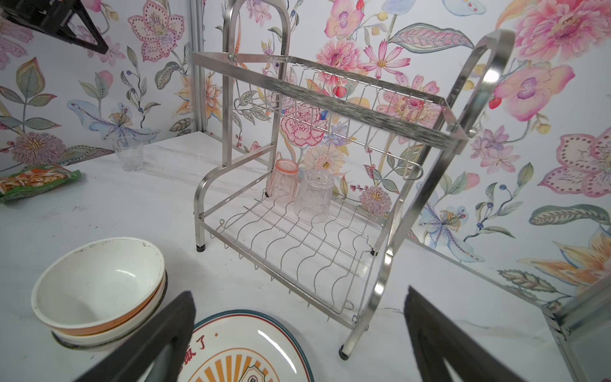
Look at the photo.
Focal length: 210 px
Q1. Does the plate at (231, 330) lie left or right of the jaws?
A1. Left, as far as I can tell.

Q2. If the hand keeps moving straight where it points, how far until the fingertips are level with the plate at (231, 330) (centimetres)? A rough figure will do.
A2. About 12cm, forward only.

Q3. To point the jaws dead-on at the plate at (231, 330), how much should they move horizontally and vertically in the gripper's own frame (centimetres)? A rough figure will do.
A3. It's 9cm left and 23cm down in the gripper's frame.

